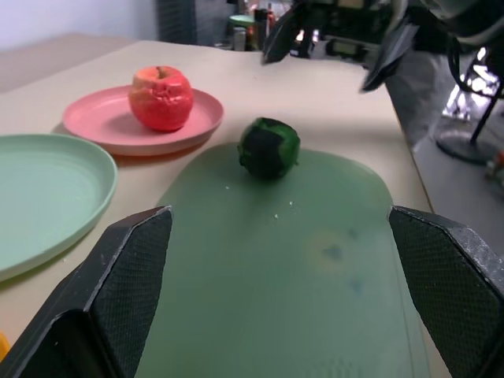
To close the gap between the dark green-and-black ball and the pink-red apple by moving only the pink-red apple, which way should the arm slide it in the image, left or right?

right

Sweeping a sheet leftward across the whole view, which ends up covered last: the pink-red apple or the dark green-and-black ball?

the pink-red apple

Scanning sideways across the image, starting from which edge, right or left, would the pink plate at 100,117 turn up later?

right

